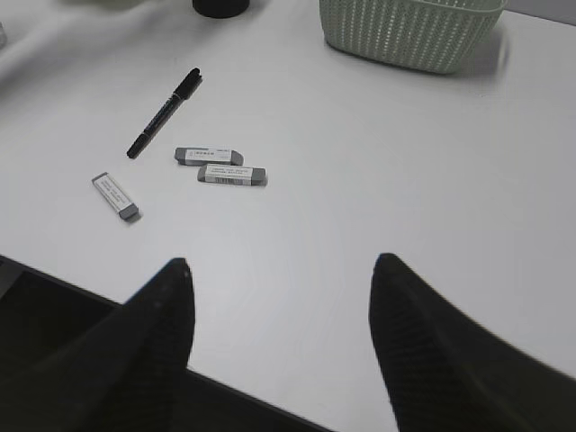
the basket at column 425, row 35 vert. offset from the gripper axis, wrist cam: Up by 3.7 centimeters
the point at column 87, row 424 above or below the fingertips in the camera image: Below
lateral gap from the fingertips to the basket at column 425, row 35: Right by 15.5 centimeters
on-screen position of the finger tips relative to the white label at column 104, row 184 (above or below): Below
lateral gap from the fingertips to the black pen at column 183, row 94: Left by 10.2 centimeters
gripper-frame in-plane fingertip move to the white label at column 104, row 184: Left by 15.8 centimeters, down by 8.0 centimeters
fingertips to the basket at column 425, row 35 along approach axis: 39.5 centimeters
